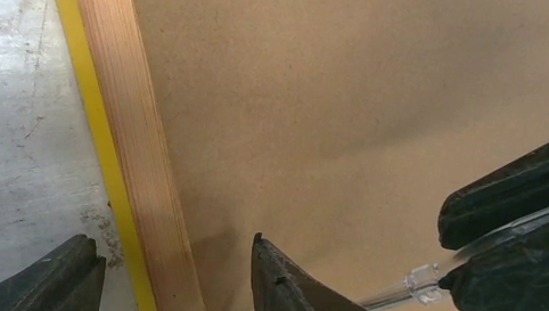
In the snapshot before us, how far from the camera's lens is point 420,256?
0.741ft

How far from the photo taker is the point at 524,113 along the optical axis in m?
0.258

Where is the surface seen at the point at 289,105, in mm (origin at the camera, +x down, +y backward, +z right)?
(-17, -179, 5)

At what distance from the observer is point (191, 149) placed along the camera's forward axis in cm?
15.8

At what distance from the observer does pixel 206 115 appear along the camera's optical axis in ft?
0.525

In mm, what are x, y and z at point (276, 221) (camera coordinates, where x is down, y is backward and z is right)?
(24, -180, 0)

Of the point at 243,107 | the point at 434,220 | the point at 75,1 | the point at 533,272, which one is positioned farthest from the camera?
the point at 434,220

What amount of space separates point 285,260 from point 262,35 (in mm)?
82

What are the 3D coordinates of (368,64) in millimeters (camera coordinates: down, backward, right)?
(-34, -199, 35)

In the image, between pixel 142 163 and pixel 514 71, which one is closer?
pixel 142 163

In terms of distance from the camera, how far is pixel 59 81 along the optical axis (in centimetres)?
13.5

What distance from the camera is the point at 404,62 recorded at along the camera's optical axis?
210 millimetres

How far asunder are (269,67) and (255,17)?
0.017 m

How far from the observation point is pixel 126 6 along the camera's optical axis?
0.450 ft

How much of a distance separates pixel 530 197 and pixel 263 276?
0.064m

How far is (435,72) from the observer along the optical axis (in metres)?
0.221

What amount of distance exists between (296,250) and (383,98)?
6.9 cm

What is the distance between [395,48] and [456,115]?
0.152 feet

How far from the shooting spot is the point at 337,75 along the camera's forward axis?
191 mm

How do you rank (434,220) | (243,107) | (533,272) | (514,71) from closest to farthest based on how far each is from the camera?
(533,272), (243,107), (434,220), (514,71)

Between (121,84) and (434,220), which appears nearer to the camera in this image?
(121,84)

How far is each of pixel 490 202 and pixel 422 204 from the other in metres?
0.098

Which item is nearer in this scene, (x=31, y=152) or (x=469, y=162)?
(x=31, y=152)
